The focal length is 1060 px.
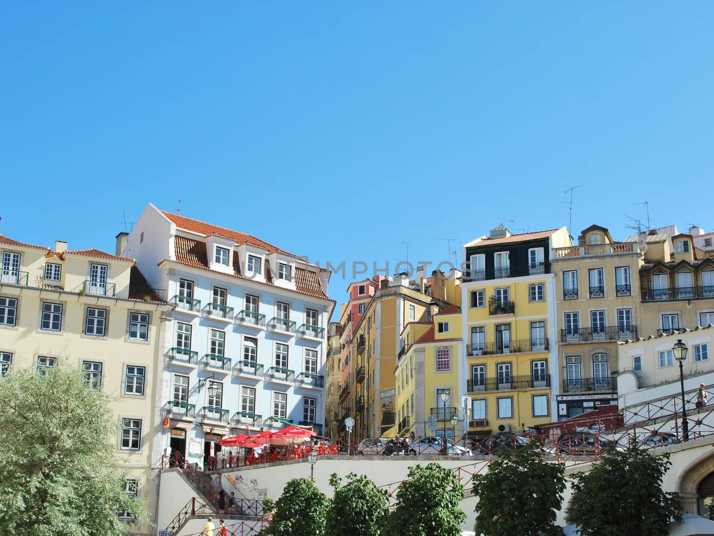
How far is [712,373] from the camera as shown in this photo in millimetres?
41291

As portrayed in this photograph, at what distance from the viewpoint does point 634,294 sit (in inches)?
2414

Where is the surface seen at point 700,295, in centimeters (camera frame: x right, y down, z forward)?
(1956, 156, 6030)

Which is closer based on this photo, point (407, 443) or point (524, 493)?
point (524, 493)

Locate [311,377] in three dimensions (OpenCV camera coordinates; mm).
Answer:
(-2552, 6097, 59154)

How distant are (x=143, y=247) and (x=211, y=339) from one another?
281 inches

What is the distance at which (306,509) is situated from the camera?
3209 centimetres

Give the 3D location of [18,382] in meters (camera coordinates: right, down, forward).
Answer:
(-12.40, 4.20, 38.77)

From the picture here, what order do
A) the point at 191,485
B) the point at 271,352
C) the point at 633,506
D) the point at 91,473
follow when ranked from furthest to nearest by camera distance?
the point at 271,352 → the point at 191,485 → the point at 91,473 → the point at 633,506

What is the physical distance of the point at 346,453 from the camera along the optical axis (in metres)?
40.4

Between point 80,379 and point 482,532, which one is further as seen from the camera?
point 80,379

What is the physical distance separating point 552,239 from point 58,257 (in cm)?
2935

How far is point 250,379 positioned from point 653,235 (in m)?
30.8

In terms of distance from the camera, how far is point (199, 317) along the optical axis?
5549 cm

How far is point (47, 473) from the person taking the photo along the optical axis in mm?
37648

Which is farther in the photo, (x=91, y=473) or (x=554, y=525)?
(x=91, y=473)

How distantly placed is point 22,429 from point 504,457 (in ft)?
64.3

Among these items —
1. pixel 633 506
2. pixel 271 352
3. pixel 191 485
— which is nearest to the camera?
pixel 633 506

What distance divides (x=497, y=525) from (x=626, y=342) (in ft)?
78.4

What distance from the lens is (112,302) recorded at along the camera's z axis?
5218 cm

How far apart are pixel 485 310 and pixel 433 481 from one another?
37073 millimetres

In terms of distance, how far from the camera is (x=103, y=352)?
51.5 metres

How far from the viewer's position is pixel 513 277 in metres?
64.3
